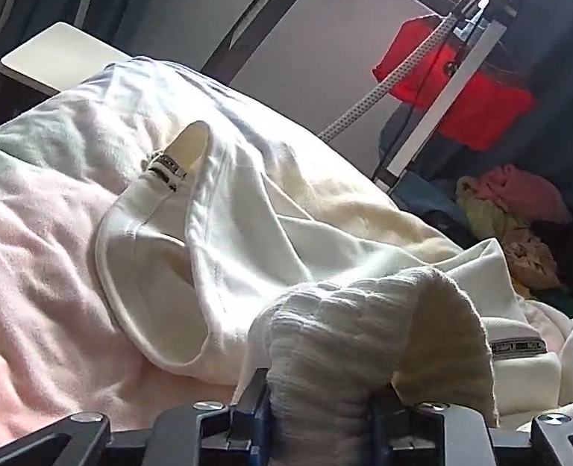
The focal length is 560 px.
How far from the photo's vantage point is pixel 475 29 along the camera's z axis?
3.451 feet

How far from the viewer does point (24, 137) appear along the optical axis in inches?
16.91

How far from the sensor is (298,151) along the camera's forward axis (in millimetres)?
586

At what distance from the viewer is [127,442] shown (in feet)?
0.303

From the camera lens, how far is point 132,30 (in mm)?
1711

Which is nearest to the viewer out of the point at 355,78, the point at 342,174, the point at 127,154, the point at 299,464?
the point at 299,464

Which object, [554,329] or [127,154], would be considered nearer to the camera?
[127,154]

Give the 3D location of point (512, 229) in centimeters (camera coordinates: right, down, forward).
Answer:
(58.3, -1.1, 136.1)

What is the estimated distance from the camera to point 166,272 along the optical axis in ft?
1.085

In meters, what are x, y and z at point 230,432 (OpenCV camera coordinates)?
(-0.011, 0.038, 0.103)

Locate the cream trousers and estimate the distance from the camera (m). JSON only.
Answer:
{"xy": [257, 206], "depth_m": 0.436}

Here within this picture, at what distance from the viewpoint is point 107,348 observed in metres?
0.271

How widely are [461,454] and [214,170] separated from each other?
1.160 ft

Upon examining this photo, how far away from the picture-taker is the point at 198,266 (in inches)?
13.09

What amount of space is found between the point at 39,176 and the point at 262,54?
142.3cm

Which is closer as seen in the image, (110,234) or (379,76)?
(110,234)

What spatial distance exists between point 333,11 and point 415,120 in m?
0.610

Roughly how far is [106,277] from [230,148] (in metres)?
0.179
